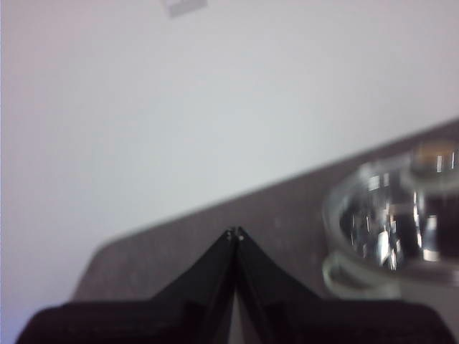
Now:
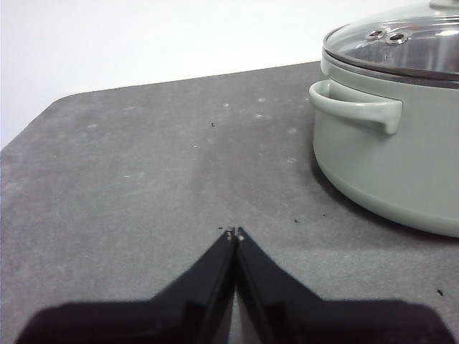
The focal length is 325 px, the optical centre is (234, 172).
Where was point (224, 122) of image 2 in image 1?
hidden
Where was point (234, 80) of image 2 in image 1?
[250, 203]
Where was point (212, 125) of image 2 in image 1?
hidden
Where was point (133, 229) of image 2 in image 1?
out of view
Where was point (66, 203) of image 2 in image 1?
out of view
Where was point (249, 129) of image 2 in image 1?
hidden
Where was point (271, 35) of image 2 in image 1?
[273, 156]
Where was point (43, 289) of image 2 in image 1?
out of view
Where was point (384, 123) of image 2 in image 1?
hidden
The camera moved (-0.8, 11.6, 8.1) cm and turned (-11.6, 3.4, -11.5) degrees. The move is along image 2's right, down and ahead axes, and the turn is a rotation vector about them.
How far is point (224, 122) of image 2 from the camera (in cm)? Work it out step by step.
Same point in image 1: hidden, so can't triangulate
Depth ≈ 51.8 cm
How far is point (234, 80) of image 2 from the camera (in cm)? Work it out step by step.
Same point in image 1: (250, 203)
Lens distortion: small
Corrected for the turn = (250, 203) rotated by (11.6, -3.4, 11.5) degrees = (231, 138)
Shift in y = 138 − 80 = 58 px
Pixels from centre = 138 − 172 = -34 px
Depth = (focal length × move down − pixels from centre × move ahead) / shift = (325 × 11.6 − (-34) × 8.1) / 58 = (3770 − (-275.4)) / 58 = 4045.4 / 58 = 69.7 cm
